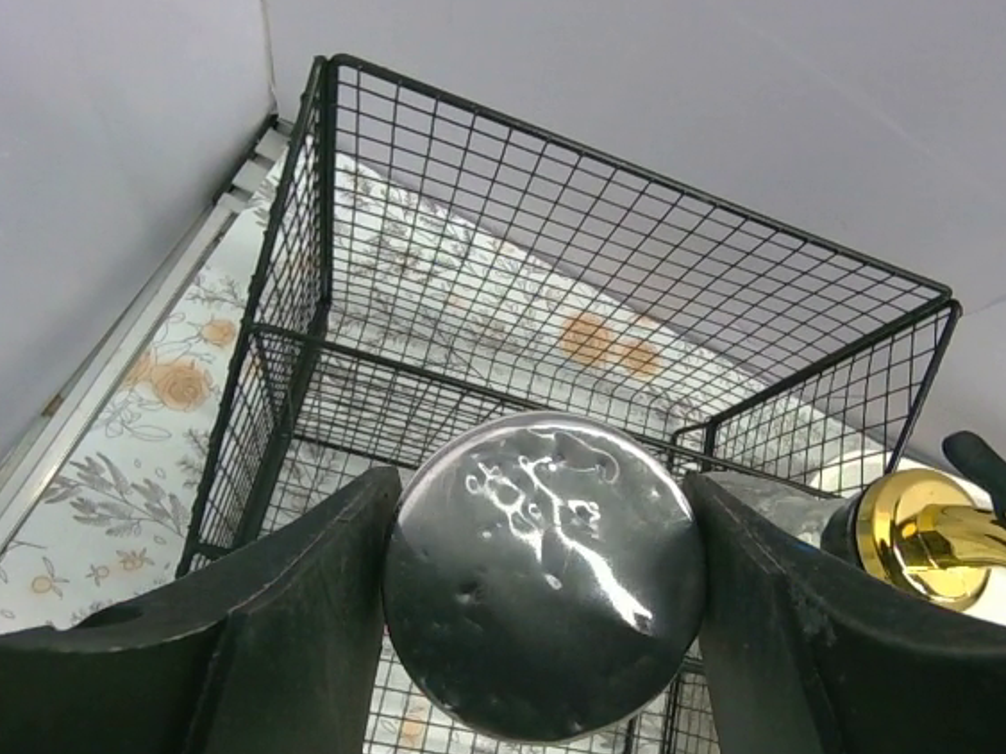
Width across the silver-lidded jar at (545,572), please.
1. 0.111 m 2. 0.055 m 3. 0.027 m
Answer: 2.
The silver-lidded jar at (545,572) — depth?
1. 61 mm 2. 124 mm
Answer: 2.
